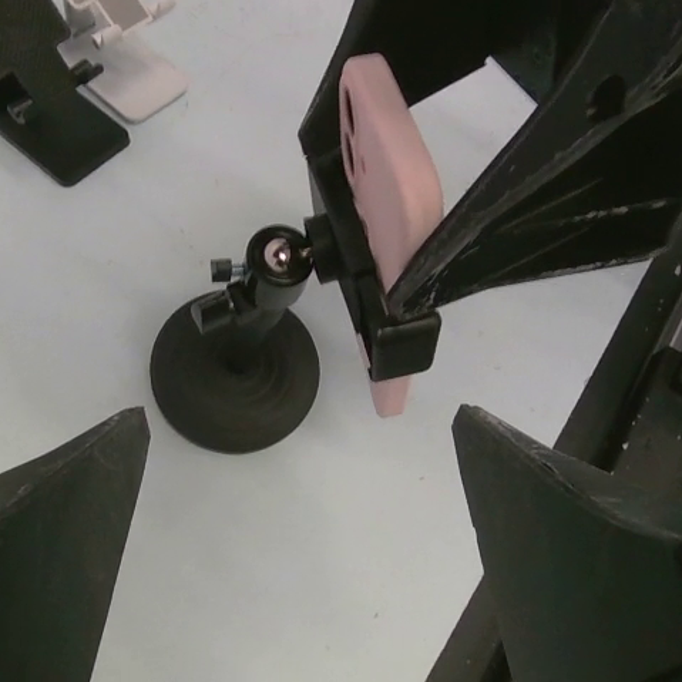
From the hand's current position, the pink-cased phone is to the right.
Relative to the end effector, the phone stand at column 27, row 98 falls on the left.
The forward offset of the pink-cased phone from the gripper's fingertips along the gripper's pointing direction is 6 centimeters.
